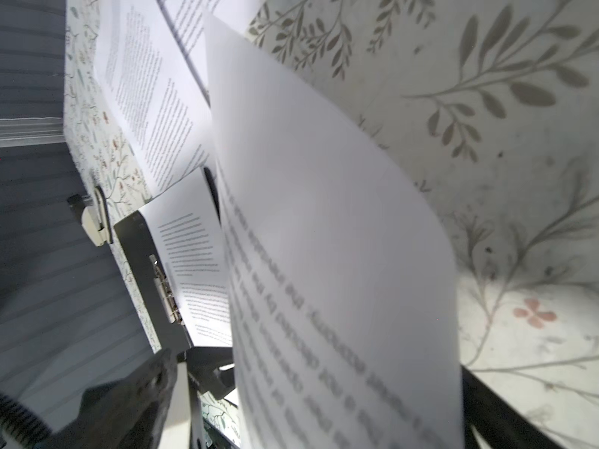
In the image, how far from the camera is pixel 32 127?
0.649 meters

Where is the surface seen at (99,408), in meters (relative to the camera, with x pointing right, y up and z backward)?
(-0.051, -0.044, -0.066)

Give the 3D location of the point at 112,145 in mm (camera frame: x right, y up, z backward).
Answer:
(-308, 122, -418)

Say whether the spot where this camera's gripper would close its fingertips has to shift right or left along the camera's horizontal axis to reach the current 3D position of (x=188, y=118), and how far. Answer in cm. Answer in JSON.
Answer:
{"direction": "left", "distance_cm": 10.4}

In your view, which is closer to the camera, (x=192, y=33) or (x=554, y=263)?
(x=554, y=263)

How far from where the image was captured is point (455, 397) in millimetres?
80

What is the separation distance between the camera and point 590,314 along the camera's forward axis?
90 millimetres

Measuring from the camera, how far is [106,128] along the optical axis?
1.344 ft

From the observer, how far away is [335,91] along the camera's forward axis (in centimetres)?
12.9

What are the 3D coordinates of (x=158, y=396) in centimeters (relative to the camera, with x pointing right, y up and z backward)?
(-4.5, -5.2, -8.3)

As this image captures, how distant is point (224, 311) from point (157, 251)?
0.184m

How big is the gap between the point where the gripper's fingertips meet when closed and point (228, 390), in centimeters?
19.1

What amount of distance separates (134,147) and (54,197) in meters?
0.529

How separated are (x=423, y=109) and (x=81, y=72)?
54.0 centimetres

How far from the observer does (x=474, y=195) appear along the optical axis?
4.05 inches

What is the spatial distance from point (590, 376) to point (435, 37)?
0.446 ft

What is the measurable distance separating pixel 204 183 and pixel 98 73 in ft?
0.856

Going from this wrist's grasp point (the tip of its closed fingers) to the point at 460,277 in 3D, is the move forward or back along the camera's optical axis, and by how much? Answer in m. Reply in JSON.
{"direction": "forward", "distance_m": 0.021}

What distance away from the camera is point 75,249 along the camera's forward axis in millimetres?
685

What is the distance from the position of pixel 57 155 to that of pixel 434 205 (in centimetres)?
93.5

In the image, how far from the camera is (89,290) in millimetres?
694

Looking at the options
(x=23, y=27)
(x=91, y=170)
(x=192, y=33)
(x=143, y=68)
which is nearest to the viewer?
(x=192, y=33)

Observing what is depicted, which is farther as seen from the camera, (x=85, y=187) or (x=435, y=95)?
(x=85, y=187)

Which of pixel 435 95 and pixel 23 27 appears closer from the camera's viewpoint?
pixel 435 95

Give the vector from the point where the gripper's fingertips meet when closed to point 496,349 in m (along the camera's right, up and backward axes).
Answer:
(0.090, -0.005, -0.020)

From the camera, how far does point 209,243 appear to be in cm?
27.8

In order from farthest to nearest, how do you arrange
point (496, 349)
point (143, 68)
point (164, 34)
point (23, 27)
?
point (23, 27) → point (143, 68) → point (164, 34) → point (496, 349)
